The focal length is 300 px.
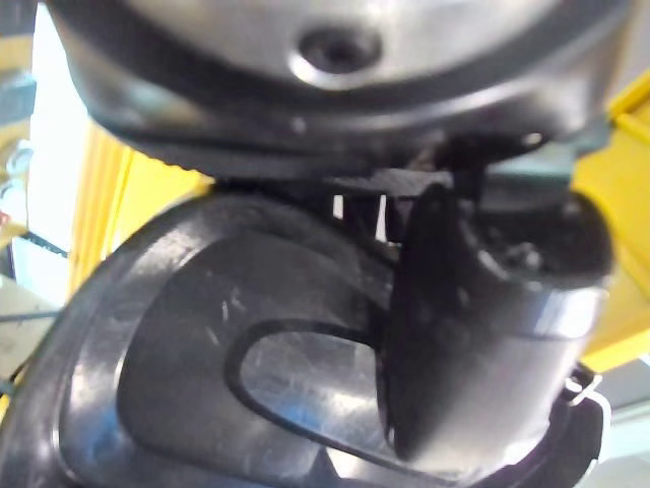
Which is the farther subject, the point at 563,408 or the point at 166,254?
the point at 563,408

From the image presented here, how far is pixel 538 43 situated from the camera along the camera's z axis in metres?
0.04

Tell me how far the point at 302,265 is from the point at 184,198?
3.6cm

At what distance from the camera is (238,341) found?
8.1 cm

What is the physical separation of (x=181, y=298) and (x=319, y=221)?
0.137 feet

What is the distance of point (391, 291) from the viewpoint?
72 millimetres

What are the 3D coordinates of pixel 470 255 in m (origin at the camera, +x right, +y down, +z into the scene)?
(0.021, -0.001, 0.047)

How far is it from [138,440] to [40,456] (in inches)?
0.80

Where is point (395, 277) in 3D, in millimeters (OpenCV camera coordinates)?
(13, 4, 68)

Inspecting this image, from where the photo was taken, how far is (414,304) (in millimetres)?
58

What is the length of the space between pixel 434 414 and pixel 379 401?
0.02 m

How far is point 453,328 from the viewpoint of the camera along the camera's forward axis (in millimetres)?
51

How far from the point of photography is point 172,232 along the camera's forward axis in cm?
7.8

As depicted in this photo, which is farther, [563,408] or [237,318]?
[563,408]

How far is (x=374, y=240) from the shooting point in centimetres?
8.0

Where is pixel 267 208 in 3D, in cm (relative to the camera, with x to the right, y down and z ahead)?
(-1.8, -1.3, 7.7)

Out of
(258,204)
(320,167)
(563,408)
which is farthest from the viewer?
(563,408)

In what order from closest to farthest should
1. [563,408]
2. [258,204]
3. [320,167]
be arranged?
[320,167] < [258,204] < [563,408]

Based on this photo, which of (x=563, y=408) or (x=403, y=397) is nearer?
(x=403, y=397)

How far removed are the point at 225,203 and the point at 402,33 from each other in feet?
0.18

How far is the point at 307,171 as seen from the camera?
0.187 ft

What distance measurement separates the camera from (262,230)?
8.0 centimetres
